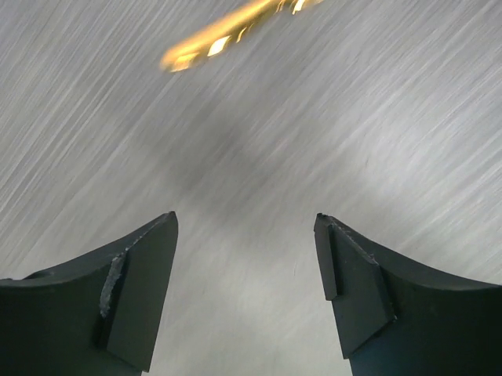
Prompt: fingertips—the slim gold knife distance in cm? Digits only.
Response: 15.3

